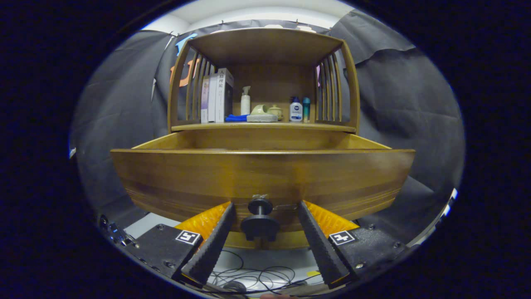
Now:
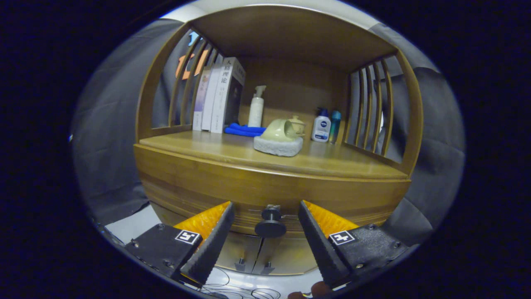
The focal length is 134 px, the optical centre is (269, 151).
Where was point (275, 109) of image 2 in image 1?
[259, 101]
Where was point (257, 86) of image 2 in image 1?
[244, 87]
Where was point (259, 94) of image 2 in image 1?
[246, 93]
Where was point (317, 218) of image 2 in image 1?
on the gripper
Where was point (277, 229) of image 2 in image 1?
moved
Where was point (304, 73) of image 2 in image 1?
[281, 71]
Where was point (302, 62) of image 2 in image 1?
[278, 62]
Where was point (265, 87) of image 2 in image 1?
[250, 87]
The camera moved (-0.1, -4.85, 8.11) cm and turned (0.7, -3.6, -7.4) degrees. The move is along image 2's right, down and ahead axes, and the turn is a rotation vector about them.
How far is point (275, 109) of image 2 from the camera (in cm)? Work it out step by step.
Same point in image 1: (259, 101)
Lens distortion: too large to triangulate
Depth ≈ 53.0 cm
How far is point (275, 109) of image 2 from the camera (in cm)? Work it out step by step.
Same point in image 1: (259, 101)
Lens distortion: too large to triangulate
Depth ≈ 52.9 cm
